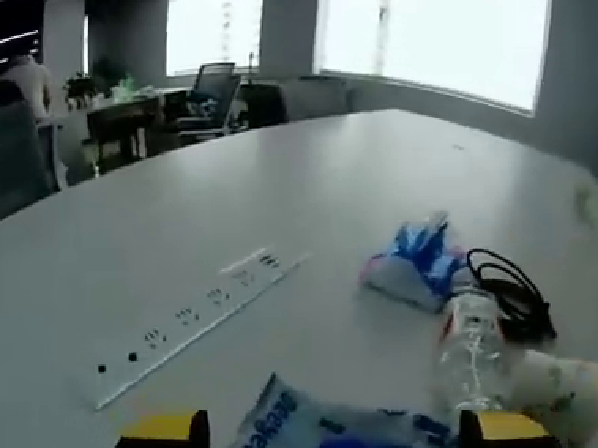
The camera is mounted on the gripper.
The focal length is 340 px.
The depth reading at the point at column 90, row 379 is 9.8 in.
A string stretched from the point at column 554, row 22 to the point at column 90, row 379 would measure 94.0 in.
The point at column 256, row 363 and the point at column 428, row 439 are 6.1 in apart.
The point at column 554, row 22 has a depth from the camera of 50.6 in.
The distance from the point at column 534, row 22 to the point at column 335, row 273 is 84.4 in.
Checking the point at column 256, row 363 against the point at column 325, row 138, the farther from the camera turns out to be the point at column 325, row 138.
